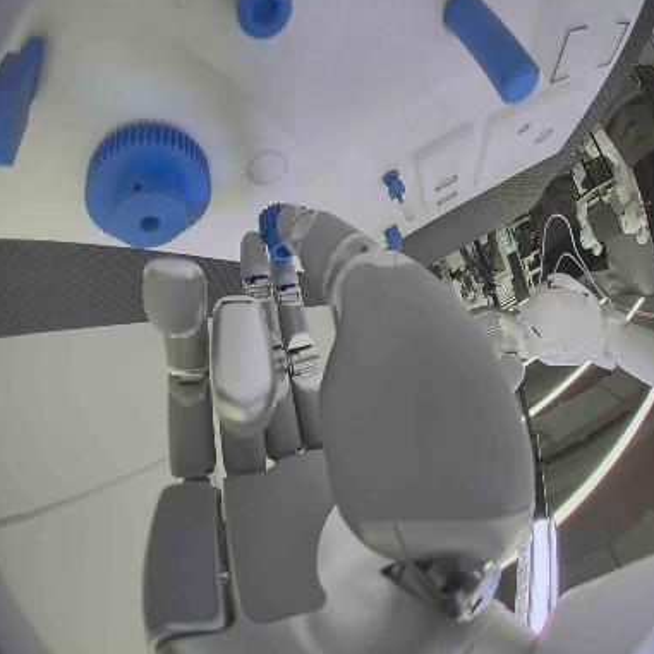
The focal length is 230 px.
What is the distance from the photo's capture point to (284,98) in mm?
83

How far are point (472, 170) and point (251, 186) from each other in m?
0.214

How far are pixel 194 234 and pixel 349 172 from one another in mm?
117

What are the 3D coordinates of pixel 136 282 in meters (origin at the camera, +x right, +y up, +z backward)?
(-0.170, 0.029, -0.168)

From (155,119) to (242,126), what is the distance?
0.040 m

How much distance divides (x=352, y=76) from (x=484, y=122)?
124 millimetres

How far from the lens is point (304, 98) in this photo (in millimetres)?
86

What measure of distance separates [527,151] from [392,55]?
0.225 meters

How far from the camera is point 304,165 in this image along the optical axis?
0.130 metres

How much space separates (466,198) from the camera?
10.02 inches

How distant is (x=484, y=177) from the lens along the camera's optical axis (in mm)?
211

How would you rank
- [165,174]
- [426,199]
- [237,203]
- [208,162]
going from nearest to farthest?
1. [165,174]
2. [208,162]
3. [237,203]
4. [426,199]

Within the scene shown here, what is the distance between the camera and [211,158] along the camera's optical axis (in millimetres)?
98

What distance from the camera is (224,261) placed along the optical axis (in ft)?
0.668

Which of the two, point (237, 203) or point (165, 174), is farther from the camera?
point (237, 203)

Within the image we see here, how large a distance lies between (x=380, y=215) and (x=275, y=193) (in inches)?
5.08

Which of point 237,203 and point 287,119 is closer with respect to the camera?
point 287,119

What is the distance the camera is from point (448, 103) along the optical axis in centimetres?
10.8

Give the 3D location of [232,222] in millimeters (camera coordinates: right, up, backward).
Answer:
(-69, 60, -155)

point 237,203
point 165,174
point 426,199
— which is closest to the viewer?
point 165,174

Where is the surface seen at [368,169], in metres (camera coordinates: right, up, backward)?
(0.030, 0.093, -0.155)

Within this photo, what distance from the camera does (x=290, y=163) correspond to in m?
0.125

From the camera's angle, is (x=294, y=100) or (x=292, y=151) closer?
(x=294, y=100)
